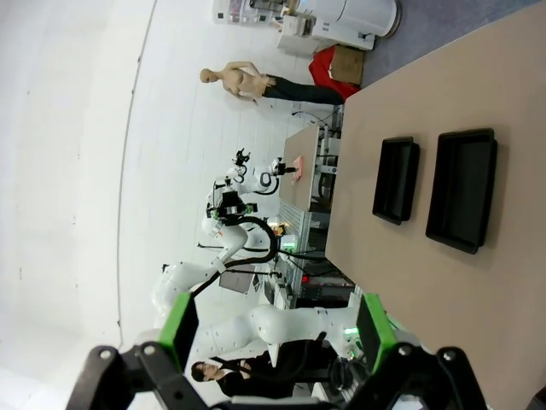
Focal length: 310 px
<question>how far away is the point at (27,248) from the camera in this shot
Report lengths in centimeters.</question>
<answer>320.2 centimeters</answer>
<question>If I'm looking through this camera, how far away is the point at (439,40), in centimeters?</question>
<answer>163.3 centimeters</answer>
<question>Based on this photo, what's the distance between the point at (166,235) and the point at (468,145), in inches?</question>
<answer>138.4 inches</answer>
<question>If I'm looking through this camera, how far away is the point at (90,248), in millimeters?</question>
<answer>3368 millimeters</answer>
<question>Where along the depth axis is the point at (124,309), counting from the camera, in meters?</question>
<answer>3.563 meters</answer>
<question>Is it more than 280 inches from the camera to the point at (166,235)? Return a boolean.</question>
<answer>false</answer>
